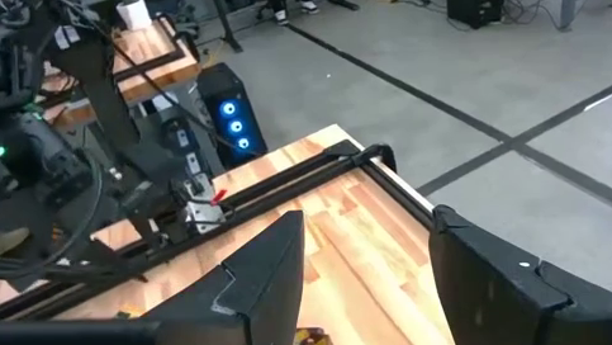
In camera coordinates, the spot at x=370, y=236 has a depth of 0.68 metres.
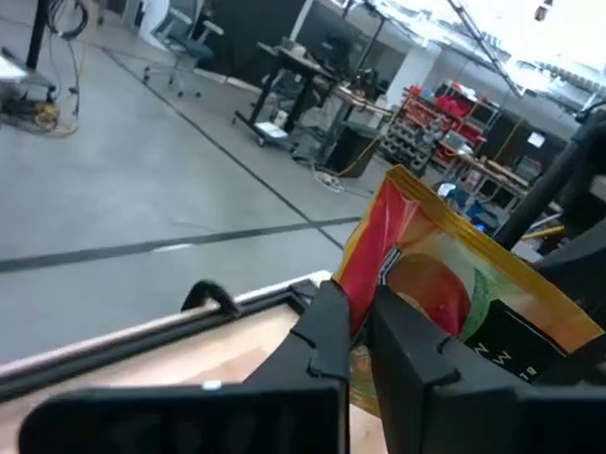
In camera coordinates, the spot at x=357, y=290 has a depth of 0.10 metres.
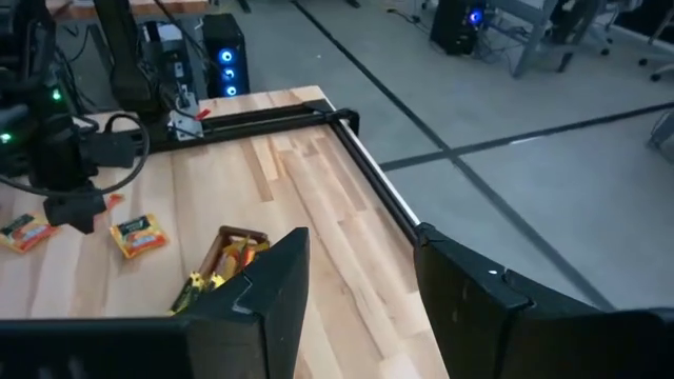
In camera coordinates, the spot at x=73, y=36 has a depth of 1.95 metres.
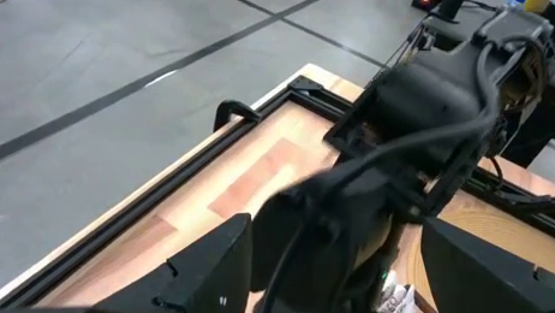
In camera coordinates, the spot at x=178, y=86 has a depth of 2.25 metres.
